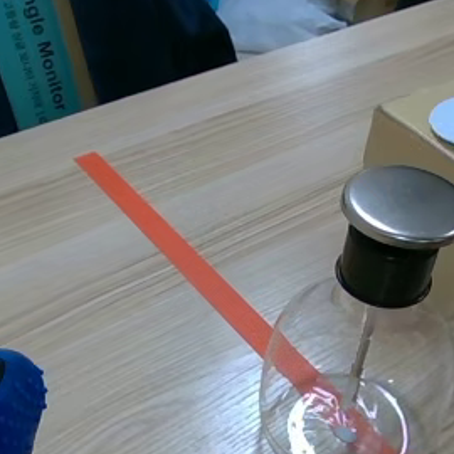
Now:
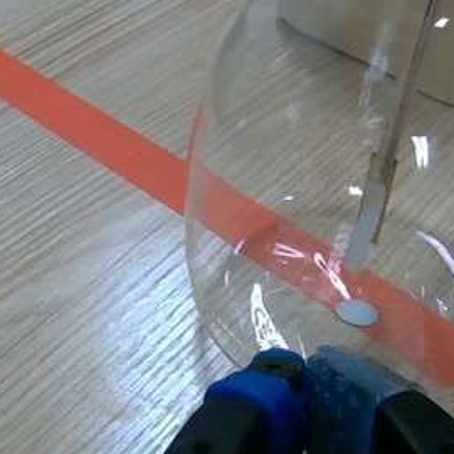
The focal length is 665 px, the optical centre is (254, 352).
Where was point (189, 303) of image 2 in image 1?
[257, 413]
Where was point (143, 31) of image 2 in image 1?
[270, 242]
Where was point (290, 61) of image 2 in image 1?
hidden
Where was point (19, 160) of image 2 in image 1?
[186, 314]
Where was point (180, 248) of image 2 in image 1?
[259, 383]
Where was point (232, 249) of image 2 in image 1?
[288, 387]
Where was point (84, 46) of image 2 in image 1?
[234, 247]
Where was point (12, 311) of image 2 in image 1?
[169, 399]
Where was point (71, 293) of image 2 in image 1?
[200, 395]
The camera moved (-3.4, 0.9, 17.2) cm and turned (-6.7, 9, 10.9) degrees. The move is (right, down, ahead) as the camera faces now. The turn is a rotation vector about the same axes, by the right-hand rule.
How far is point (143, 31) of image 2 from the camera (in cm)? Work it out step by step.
In image 1: (270, 242)
Lens distortion: small
Without the rotation = (270, 242) rotated by (6.7, -9, -10.9) degrees = (135, 168)
Disparity in y = 168 - 31 = 137 px
Pixels from centre = 168 - 352 = -184 px
Depth = (focal length * move down - pixels from centre * move ahead) / disparity = (665 * 0.9 - (-184) * 17.2) / 137 = (598.5 - (-3164.8)) / 137 = 3763.3 / 137 = 27.5 cm
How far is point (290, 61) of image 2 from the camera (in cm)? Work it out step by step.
In image 1: hidden, so can't triangulate
Depth by eye ~ 24.8 cm
